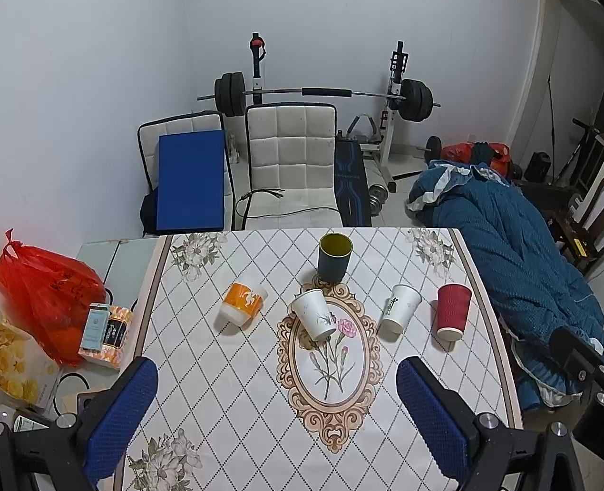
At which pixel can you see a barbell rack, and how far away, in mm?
[321,92], 1821 mm

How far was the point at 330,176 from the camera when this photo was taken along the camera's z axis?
140.7cm

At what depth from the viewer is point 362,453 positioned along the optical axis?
426mm

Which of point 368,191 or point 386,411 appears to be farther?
point 368,191

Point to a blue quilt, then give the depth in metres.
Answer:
(516, 259), 1.212 metres

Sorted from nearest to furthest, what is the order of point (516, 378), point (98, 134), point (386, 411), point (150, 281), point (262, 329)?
point (386, 411) < point (262, 329) < point (150, 281) < point (98, 134) < point (516, 378)

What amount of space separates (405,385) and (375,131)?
8.379ft

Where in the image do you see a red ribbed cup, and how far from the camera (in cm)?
(452, 312), 56.6 cm

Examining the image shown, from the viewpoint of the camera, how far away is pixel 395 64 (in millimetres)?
1735

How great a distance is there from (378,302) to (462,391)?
0.292 metres

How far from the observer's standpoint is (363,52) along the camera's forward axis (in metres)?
1.877

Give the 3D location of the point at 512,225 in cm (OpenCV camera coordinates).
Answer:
(124.4, -14.8, 138.0)

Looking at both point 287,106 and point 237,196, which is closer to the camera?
point 287,106

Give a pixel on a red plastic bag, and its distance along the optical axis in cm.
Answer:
[45, 292], 43.7 cm

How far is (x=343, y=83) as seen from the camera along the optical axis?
2076 mm

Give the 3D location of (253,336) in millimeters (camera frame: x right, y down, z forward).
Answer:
(-102, 192, 586)

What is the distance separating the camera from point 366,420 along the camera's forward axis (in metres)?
0.472

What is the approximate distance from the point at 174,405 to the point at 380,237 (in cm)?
66.3

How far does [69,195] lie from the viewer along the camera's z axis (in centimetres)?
67.7

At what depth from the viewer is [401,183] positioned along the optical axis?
89.32 inches

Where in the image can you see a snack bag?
(0,354)

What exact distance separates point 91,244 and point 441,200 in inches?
73.25

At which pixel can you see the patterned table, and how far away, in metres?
(225,425), 0.453 metres
